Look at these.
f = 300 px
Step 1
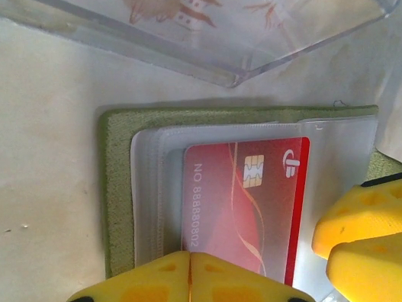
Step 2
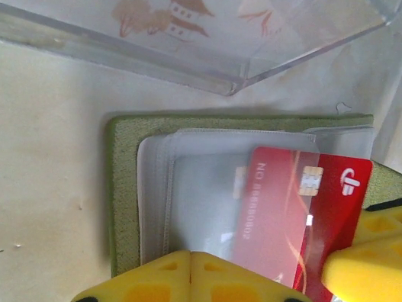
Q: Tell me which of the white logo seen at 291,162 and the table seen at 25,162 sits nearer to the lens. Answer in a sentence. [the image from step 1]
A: Between the white logo seen at 291,162 and the table seen at 25,162, the one more in the foreground is the table.
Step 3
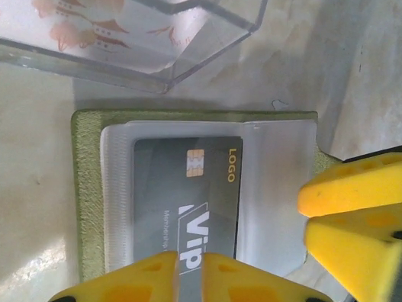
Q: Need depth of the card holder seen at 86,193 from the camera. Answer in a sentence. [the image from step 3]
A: The card holder seen at 86,193 has a depth from the camera of 9.7cm.
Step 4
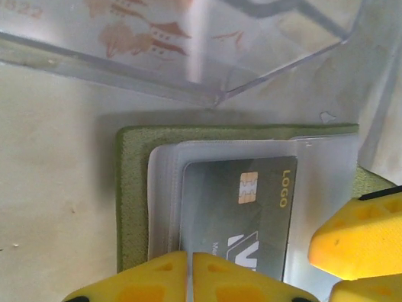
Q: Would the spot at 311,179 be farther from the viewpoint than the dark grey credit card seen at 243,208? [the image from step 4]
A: Yep.
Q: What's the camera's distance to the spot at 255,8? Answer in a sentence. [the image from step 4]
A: Measured from the camera, the spot at 255,8 is 11.5cm away.
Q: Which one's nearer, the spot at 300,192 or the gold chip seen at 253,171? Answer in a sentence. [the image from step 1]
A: Checking the spot at 300,192 against the gold chip seen at 253,171, the one with less depth is the gold chip seen at 253,171.
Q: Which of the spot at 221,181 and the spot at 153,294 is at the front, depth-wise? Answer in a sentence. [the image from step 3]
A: For the spot at 221,181 versus the spot at 153,294, closer to the camera is the spot at 153,294.
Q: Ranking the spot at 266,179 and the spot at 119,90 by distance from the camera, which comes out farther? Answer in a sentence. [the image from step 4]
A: Checking the spot at 266,179 against the spot at 119,90, the farther from the camera turns out to be the spot at 266,179.
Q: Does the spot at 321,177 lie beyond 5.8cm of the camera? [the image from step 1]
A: Yep.
